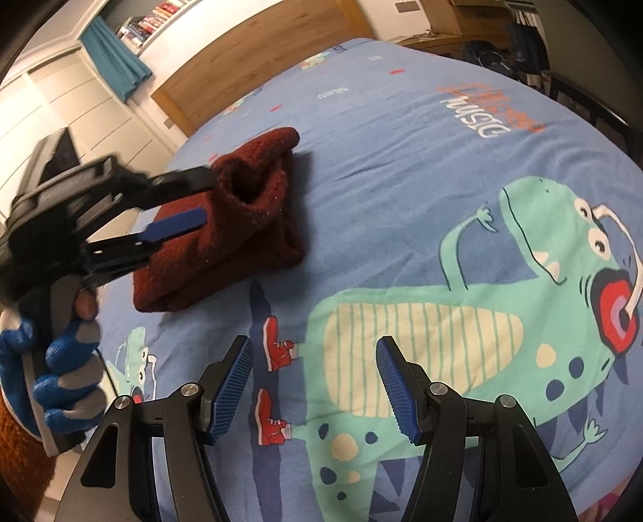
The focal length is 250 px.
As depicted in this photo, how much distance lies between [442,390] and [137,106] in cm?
236.8

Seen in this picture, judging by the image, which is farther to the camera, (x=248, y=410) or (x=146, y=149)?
(x=146, y=149)

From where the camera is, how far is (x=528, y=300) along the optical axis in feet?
0.378

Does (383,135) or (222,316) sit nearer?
(222,316)

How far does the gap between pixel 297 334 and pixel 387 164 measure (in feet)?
0.640

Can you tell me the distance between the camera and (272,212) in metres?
0.196

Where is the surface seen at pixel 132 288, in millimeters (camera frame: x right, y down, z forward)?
(-415, 32, 443)

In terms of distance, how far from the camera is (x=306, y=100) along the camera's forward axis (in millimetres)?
544

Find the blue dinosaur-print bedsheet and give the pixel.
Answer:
[402,161]

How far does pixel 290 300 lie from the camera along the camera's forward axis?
0.206 metres

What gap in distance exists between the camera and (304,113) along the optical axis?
473 mm

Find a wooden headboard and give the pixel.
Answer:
[261,52]

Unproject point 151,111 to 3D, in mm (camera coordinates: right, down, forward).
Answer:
(-1332, -1304, 1331)

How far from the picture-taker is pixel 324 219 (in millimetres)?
238

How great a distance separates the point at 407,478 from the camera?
10.3 cm

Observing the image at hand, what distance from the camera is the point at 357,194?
0.236 meters

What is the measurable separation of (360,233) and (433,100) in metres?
0.280

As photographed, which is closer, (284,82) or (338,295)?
(338,295)

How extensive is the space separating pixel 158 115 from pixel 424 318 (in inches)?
88.23
